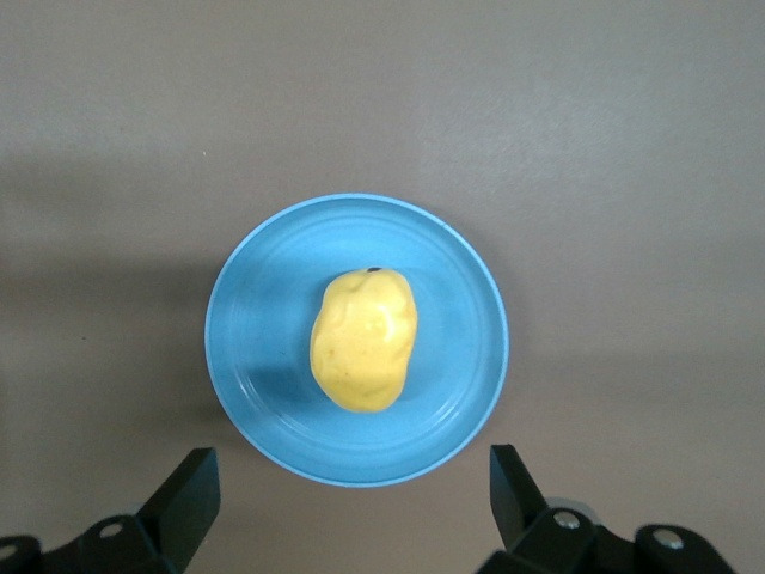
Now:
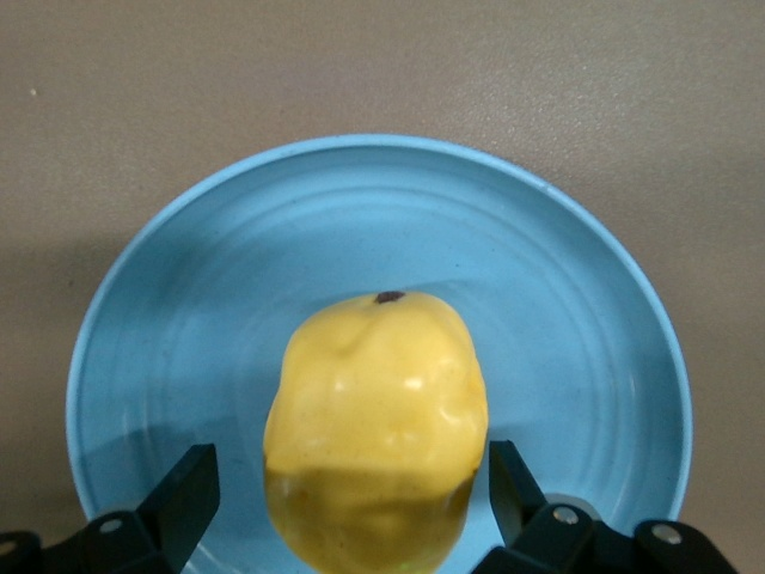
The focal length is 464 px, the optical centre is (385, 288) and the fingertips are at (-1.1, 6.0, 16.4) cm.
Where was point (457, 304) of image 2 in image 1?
[407, 276]
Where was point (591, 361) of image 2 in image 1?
[469, 313]
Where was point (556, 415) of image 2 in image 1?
[452, 338]
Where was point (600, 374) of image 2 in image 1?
[473, 320]
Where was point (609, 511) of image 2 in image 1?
[471, 387]
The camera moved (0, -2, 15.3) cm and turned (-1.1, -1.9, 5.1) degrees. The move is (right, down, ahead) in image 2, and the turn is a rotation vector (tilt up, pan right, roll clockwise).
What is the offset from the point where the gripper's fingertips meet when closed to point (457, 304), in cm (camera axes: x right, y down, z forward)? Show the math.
Match in image 1: (407, 276)
Lens distortion: small
Without the rotation = (407, 276) rotated by (1.1, 1.9, -5.1) degrees = (421, 264)
Shift in y = 264 − 304 = -40 px
Pixels from centre = 264 − 288 = -24 px
Depth = (focal length × move down − pixels from centre × move ahead) ÷ shift = (464 × (-2) − (-24) × 15.3) ÷ (-40) = (-928 − (-367.2)) ÷ (-40) = -560.8 ÷ (-40) = 14.0 cm
Right of the camera = (x − centre x) × depth ÷ focal length = (457 − 385) × 14.0 ÷ 464 = 2.2 cm
Down from the camera = (y − centre y) × depth ÷ focal length = (304 − 288) × 14.0 ÷ 464 = 0.5 cm
From the fingertips = (right, down, depth) − fingertips = (2.2, 0.5, 14.0) − (-1.1, 6.0, 16.4) = (3.3, -5.5, -2.4) cm
Between the fingers? no
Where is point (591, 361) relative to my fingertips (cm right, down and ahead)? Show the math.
Match in image 1: (469, 313)
Lens distortion: small
Without the rotation = (469, 313) rotated by (1.1, 1.9, -5.1) degrees = (486, 296)
Shift in x = 486 − 591 = -105 px
Pixels from centre = 486 − 385 = 101 px
Depth = (focal length × move right − pixels from centre × move ahead) ÷ shift = (464 × 0 − 101 × 15.3) ÷ (-105) = (0 − 1545.3) ÷ (-105) = -1545.3 ÷ (-105) = 14.7 cm
Right of the camera = (x − centre x) × depth ÷ focal length = (591 − 385) × 14.7 ÷ 464 = 6.5 cm
Down from the camera = (y − centre y) × depth ÷ focal length = (361 − 288) × 14.7 ÷ 464 = 2.3 cm
From the fingertips = (right, down, depth) − fingertips = (6.5, 2.3, 14.7) − (-1.1, 6.0, 16.4) = (7.6, -3.7, -1.7) cm
Between the fingers? no
